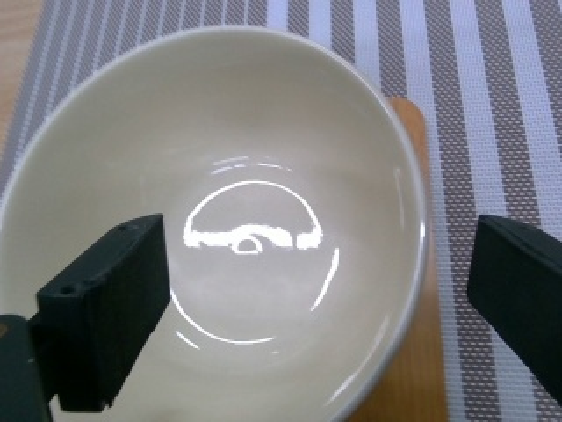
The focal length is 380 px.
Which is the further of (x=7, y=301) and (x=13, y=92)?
(x=13, y=92)

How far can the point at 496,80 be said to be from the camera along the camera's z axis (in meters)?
0.17

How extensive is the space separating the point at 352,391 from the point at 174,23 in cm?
21.3

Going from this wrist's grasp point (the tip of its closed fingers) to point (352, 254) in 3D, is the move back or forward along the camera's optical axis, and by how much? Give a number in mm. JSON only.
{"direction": "forward", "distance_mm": 33}

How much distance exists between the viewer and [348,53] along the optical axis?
18.6 centimetres

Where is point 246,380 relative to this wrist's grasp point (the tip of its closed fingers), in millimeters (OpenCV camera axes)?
(-23, 52, 23)

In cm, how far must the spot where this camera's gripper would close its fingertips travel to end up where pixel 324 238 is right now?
4.3

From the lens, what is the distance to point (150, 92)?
13.2 centimetres

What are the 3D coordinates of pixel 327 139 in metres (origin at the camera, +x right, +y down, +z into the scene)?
(0.017, -0.025, 0.134)

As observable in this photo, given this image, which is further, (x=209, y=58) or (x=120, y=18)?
(x=120, y=18)

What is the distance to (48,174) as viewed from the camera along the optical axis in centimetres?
12.4

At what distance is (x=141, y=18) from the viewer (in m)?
0.22

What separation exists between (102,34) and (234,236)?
15.9 cm

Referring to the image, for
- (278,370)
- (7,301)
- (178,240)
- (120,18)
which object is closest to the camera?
(7,301)

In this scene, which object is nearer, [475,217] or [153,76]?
[153,76]

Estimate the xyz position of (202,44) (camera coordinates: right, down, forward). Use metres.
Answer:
(-0.025, -0.053, 0.121)

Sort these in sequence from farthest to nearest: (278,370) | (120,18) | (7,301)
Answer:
(120,18)
(278,370)
(7,301)

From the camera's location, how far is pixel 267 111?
0.14 meters

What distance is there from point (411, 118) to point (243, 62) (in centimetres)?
8.1

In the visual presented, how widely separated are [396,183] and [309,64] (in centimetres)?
4.3

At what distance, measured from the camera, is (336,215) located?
150 millimetres

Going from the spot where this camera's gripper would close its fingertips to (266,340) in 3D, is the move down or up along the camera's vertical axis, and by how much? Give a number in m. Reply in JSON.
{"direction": "down", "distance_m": 0.041}

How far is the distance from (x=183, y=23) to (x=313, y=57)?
140 millimetres

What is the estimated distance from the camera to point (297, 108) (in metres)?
0.13

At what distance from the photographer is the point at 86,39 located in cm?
22.9

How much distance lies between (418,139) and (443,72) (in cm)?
3.8

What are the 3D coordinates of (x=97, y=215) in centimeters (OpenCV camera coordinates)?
(-6.7, 0.2, 14.0)
